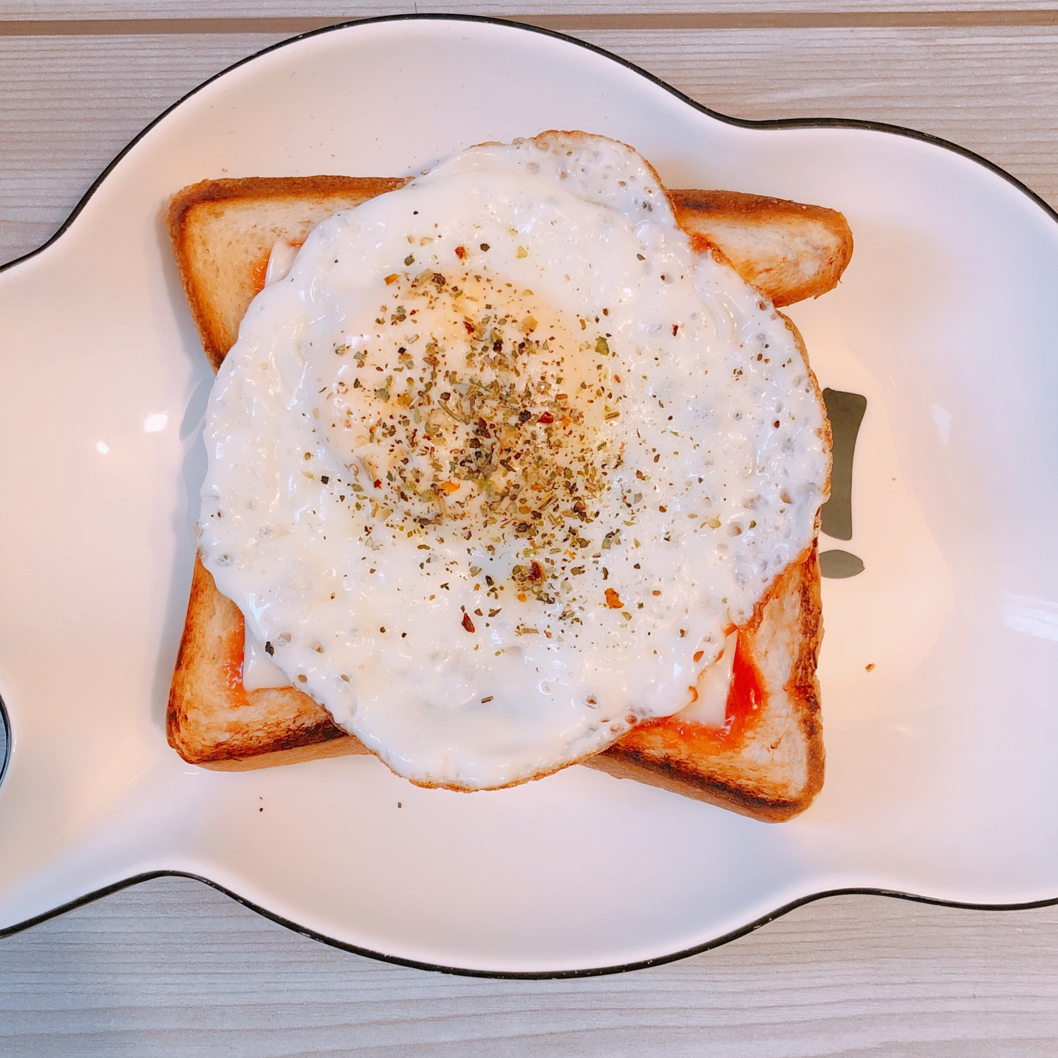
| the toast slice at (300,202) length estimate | 13.1 centimeters |
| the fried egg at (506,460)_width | 11.3 centimeters |
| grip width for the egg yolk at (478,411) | 4.6 centimeters |
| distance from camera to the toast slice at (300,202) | 21.5 centimeters |
